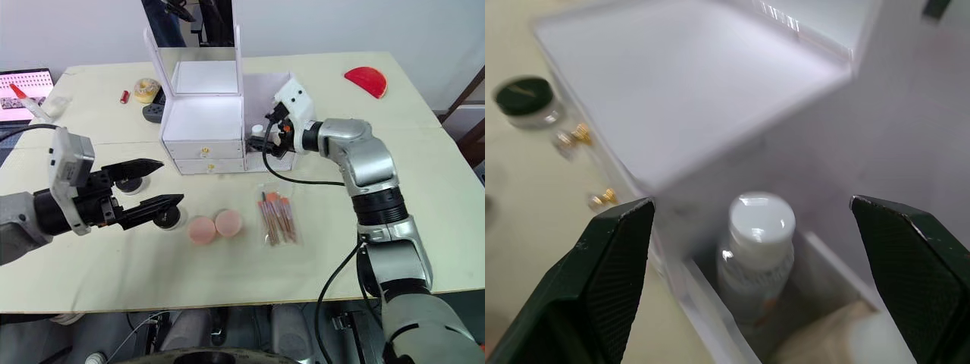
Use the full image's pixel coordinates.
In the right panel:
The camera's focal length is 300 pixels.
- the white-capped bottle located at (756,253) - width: 3.1 cm
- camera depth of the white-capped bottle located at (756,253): 10.5 cm
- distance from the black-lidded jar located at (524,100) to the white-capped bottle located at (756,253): 29.5 cm
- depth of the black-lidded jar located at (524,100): 28.8 cm
